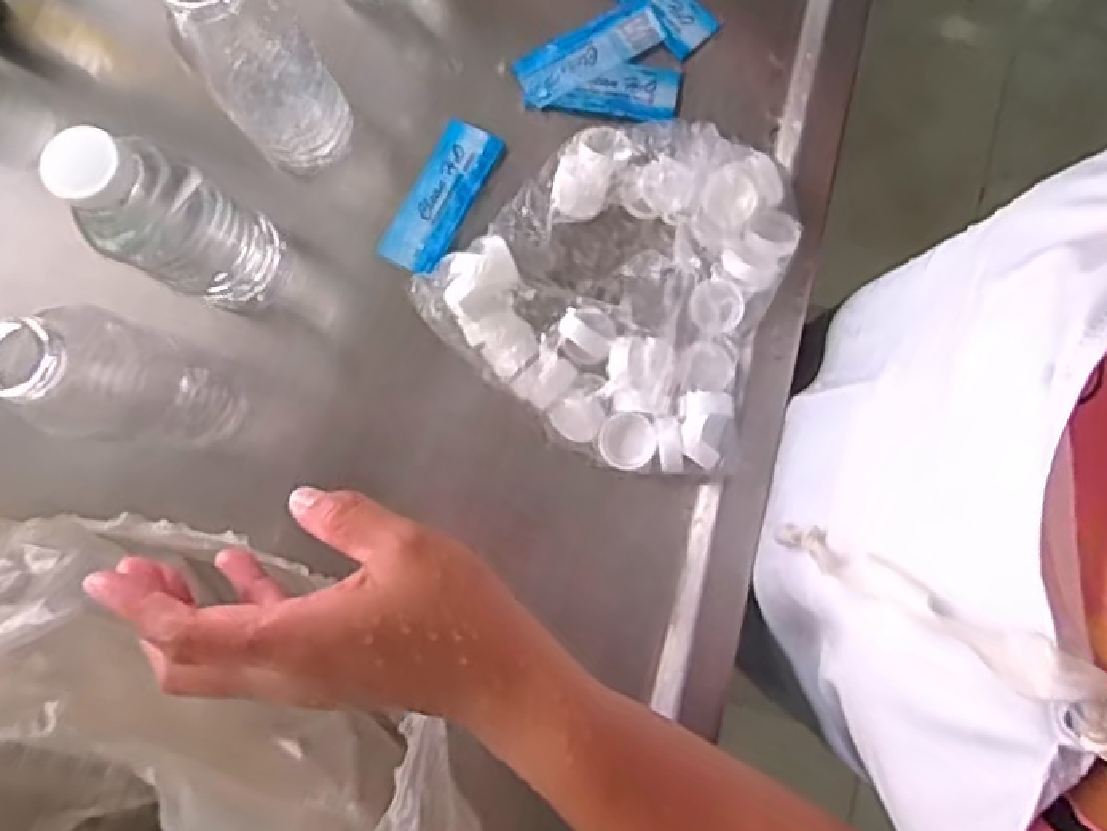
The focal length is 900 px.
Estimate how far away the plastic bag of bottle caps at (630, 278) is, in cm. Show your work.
Edge pixels: (411, 283), (782, 283)
Physical span ≈ 21.1 cm
Span in the image = 782 − 411 = 371 px
Distance = focal length × physical span / span in the image = 900 × 21.1 / 371 = 51.2 cm
